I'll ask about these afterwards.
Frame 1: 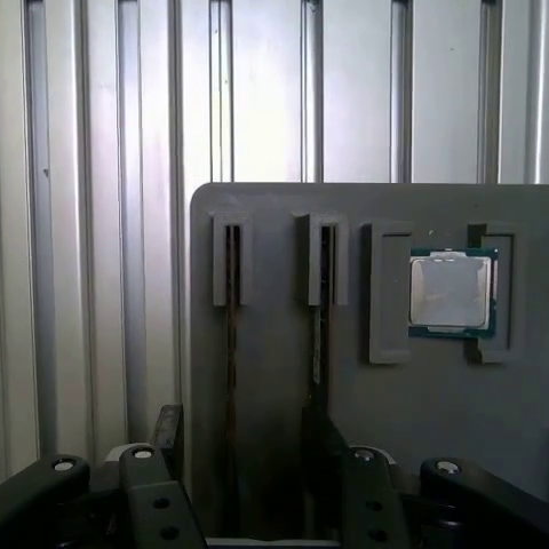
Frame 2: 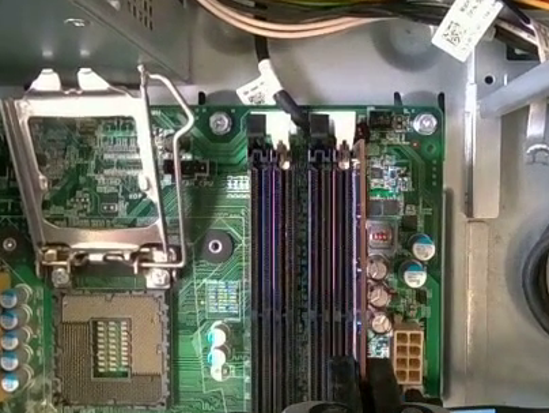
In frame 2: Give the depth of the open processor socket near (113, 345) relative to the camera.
192mm, roughly.
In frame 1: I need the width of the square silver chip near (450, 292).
I'd put it at 32mm.
